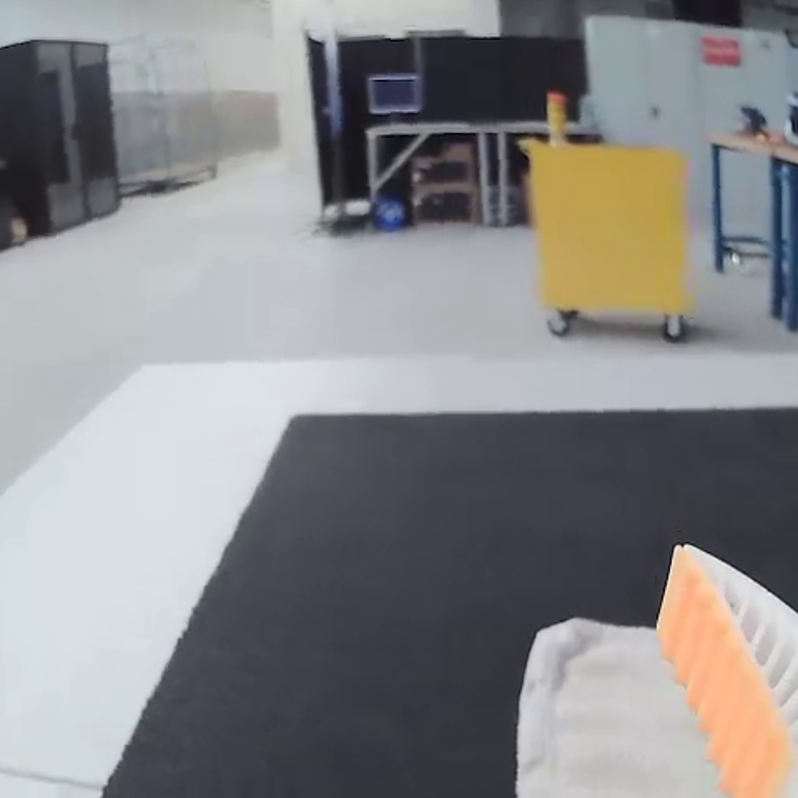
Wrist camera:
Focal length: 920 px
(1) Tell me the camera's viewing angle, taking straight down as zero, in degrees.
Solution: 71 deg
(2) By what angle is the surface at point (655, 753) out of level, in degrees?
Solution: 2 deg
